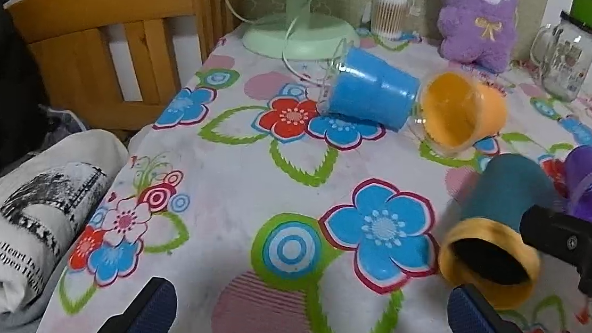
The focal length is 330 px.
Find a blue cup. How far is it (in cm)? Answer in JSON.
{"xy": [370, 90], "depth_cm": 27.2}
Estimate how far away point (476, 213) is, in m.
0.172
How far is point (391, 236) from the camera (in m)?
0.220
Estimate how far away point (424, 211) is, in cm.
23.6
